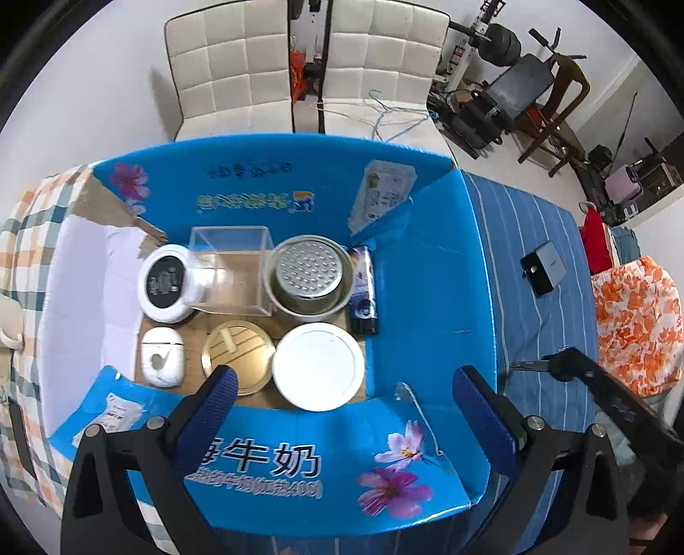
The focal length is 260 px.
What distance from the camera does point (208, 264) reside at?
9.14 inches

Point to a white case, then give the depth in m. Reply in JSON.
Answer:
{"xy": [162, 356], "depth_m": 0.192}

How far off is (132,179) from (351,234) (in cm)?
21.9

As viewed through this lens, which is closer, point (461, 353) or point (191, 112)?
point (461, 353)

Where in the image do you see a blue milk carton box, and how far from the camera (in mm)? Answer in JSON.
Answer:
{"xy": [432, 278], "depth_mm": 188}

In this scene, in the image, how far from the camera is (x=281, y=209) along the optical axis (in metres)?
0.217

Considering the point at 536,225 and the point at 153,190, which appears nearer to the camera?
the point at 153,190

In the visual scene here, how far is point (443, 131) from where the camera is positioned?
138.0 cm

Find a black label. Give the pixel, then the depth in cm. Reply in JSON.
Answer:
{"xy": [169, 283], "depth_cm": 20.4}

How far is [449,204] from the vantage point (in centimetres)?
17.7

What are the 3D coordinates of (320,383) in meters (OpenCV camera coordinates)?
(-0.017, 0.068, 0.187)

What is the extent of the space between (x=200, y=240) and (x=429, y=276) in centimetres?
19.1

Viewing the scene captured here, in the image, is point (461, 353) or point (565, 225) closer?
point (461, 353)

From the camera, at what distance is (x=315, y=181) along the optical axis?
19.5cm

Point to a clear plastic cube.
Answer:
(231, 268)

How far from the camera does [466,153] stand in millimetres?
1356

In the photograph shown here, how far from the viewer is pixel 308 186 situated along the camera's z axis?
198mm

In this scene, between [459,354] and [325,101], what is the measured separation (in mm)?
925

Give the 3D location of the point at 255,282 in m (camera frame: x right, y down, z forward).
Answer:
(-0.086, -0.009, 0.247)

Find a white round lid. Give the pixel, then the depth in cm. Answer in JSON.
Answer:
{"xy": [318, 364], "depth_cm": 19.1}

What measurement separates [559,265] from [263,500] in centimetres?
42.7

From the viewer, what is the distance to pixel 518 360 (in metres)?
0.264

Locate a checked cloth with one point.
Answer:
(30, 222)
